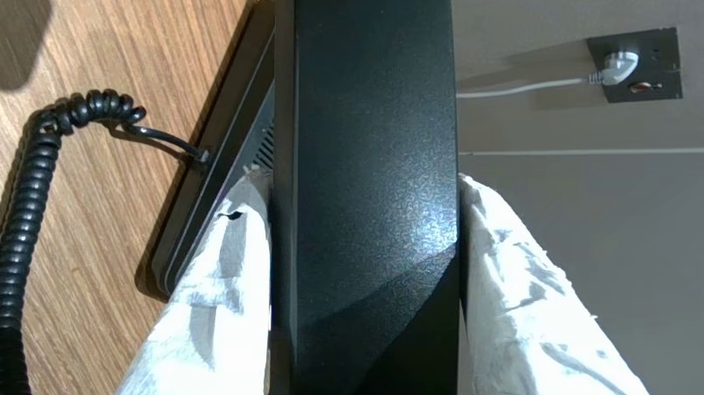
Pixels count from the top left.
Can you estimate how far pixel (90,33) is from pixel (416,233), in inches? 10.8 in
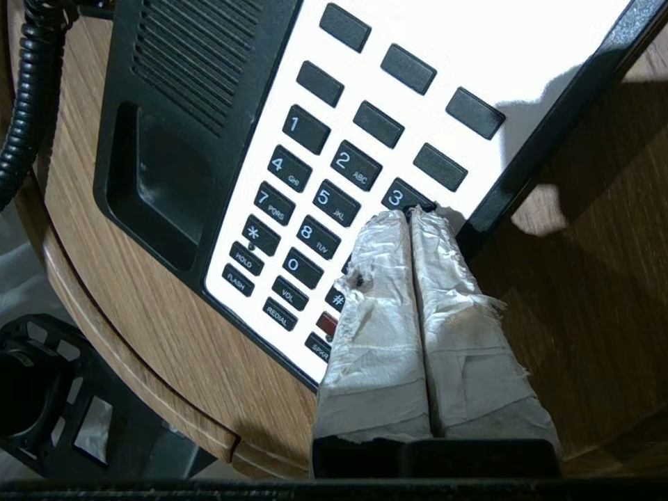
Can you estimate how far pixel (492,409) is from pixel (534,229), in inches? 3.9 in
